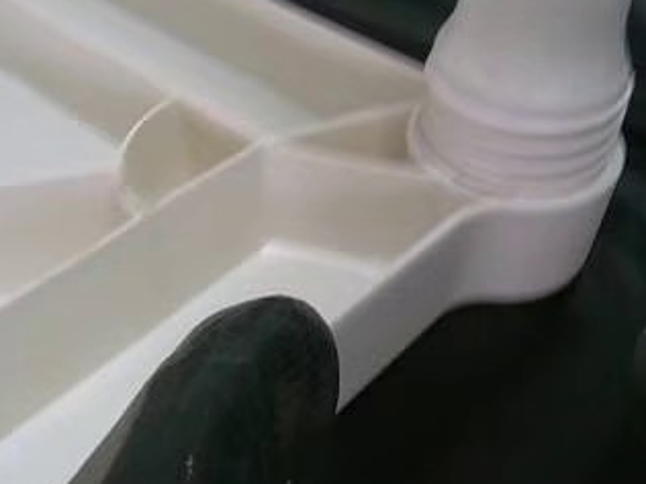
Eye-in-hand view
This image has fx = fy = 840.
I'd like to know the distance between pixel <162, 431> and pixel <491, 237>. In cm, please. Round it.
approx 13 centimetres
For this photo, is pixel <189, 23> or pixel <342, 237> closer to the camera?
Going with pixel <342, 237>.
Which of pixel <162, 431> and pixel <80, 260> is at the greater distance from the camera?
Pixel <80, 260> is the farther one.
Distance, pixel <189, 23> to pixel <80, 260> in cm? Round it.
Roughly 12 centimetres in a straight line.
